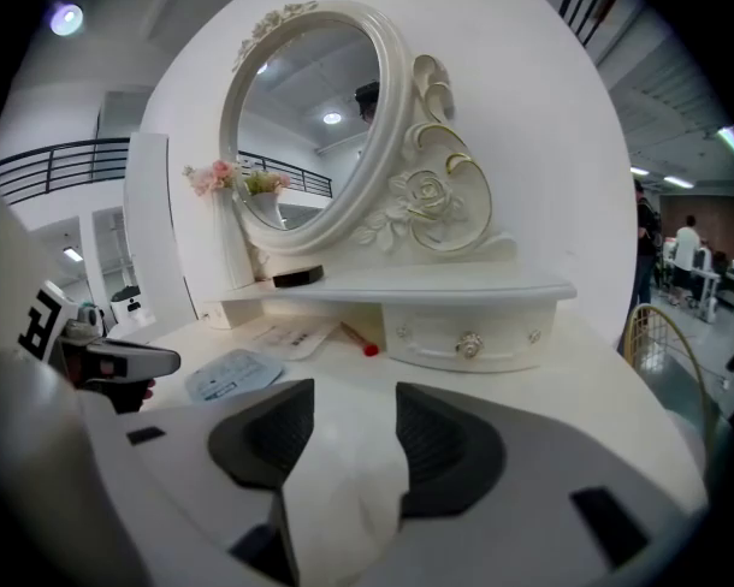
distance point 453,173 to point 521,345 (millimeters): 220
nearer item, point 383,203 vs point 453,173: point 453,173
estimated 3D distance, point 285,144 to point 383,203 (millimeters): 4736
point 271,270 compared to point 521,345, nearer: point 521,345
